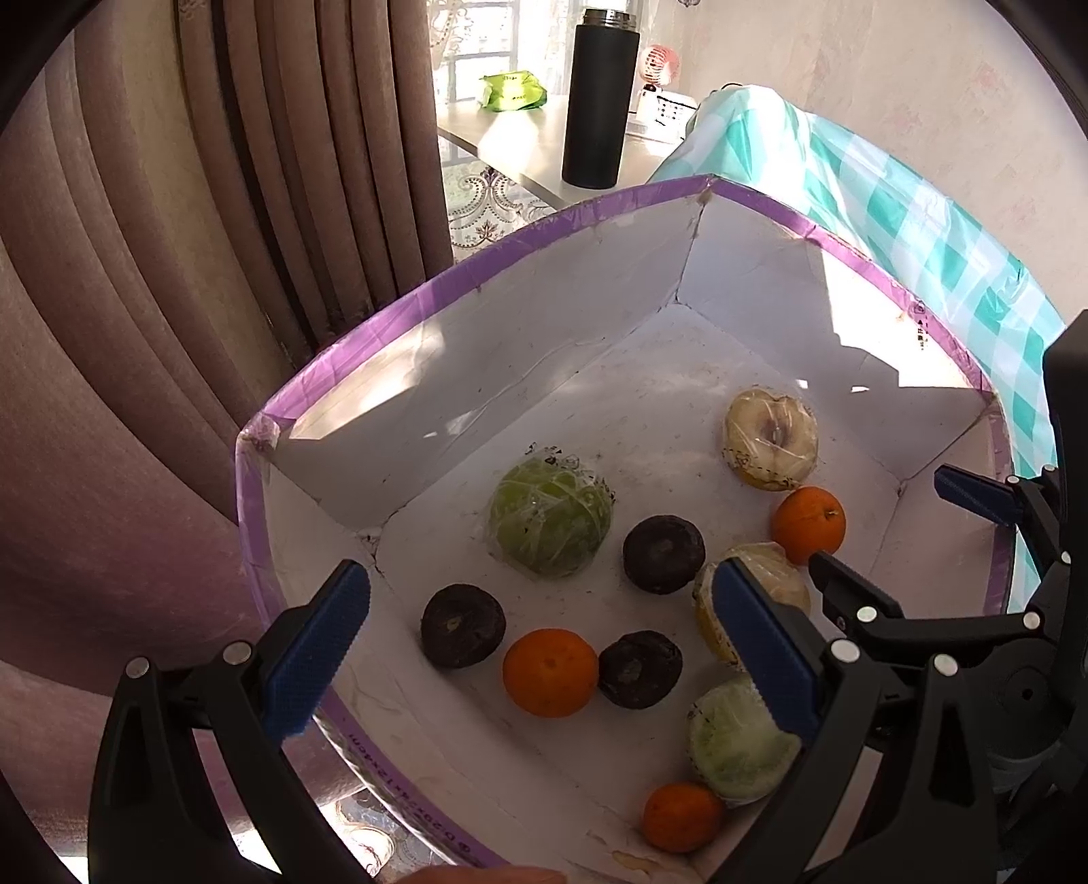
For my lab report, what is the width of the wrapped green fruit at 551,517? Use a full sentence.
The wrapped green fruit at 551,517 is approximately 2.3 in in width.
Which one is more distant from the lens: the black flask or the wrapped green fruit at 551,517? Use a full sentence.
In terms of distance to the camera, between the black flask and the wrapped green fruit at 551,517 the larger belongs to the black flask.
what's the real distance the black flask at 599,103 to the box at 436,293
Use a full sentence.
The vector from the black flask to the box has a length of 13.7 in.
Between the dark round fruit at 463,626 and the wrapped green fruit at 551,517, how far is it? Use a full sentence.
The direct distance between the wrapped green fruit at 551,517 and the dark round fruit at 463,626 works out to 2.6 in.
